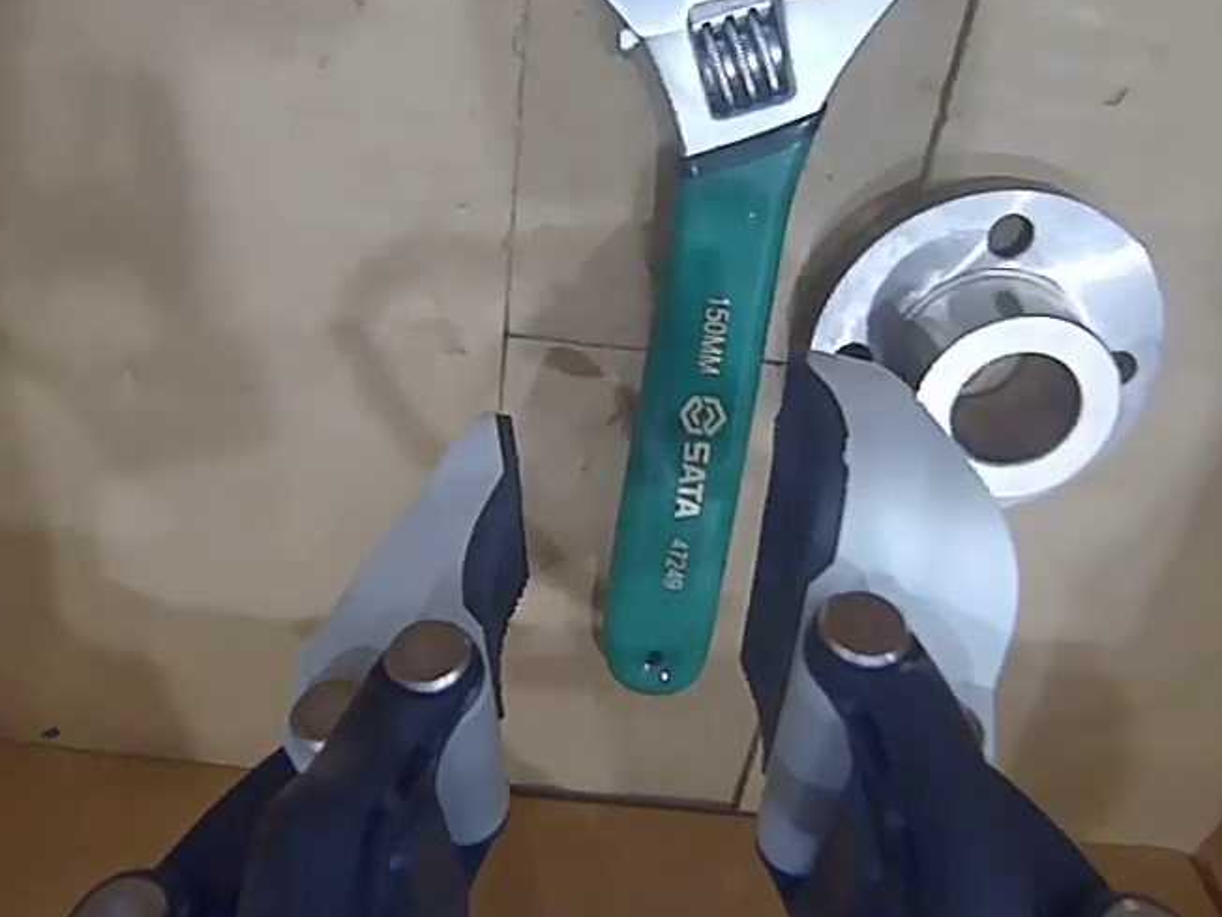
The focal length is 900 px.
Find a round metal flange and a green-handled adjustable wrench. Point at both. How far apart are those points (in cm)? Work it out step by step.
Round metal flange: pixel (1018, 308), depth: about 13.0 cm
Green-handled adjustable wrench: pixel (743, 27), depth: about 11.8 cm
Gap across the image: about 5.5 cm
Depth gap = 13.0 - 11.8 = 1.2 cm
Straight-line distance = sqrt(gap across the image^2 + depth gap^2) = sqrt(5.5^2 + 1.2^2) = 5.6 cm
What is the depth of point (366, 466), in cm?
16.3
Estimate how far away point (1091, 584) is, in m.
0.173
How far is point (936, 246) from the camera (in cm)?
13.2
